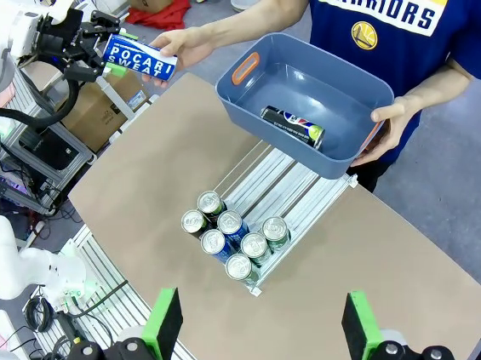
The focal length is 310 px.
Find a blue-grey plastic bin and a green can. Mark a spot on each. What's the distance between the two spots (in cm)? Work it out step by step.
Blue-grey plastic bin: pixel (287, 74), depth ≈ 60.2 cm
Green can: pixel (276, 230), depth ≈ 60.6 cm
Offset in the image plane ≈ 32.7 cm
Depth offset = 60.6 − 60.2 = 0.4 cm
Distance = √(offset in the image plane² + depth offset²) = √(32.7² + 0.4²) = 32.7 cm
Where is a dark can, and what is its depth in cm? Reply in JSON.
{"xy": [298, 127], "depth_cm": 50.8}
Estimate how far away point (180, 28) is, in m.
2.279
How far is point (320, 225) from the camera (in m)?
0.737
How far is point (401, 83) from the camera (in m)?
0.563
